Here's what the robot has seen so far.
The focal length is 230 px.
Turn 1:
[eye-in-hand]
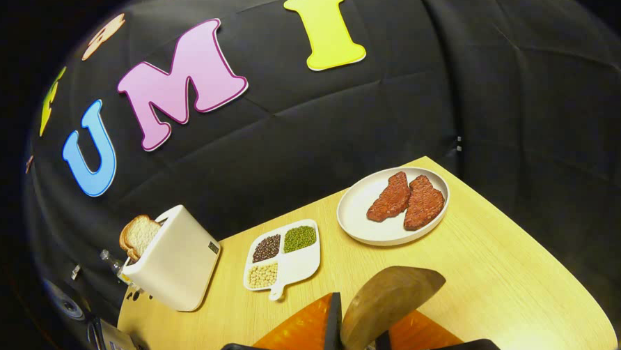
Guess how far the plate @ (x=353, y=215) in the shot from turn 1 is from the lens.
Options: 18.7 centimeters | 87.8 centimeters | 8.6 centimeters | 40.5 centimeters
40.5 centimeters

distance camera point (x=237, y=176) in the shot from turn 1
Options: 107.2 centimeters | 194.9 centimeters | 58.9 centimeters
58.9 centimeters

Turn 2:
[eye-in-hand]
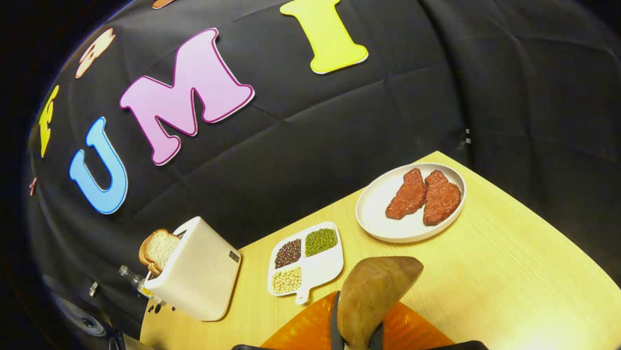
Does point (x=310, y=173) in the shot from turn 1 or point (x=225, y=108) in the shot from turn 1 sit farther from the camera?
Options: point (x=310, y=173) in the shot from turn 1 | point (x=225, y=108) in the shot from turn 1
point (x=310, y=173) in the shot from turn 1

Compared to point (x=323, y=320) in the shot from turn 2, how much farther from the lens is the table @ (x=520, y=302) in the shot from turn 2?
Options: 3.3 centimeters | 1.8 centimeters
3.3 centimeters

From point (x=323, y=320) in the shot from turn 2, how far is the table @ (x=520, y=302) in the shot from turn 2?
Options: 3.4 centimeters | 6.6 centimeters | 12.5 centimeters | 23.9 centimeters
23.9 centimeters

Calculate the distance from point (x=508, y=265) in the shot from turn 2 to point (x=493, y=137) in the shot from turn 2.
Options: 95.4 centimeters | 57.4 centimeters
57.4 centimeters

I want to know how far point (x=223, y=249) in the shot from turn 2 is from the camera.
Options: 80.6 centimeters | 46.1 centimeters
46.1 centimeters

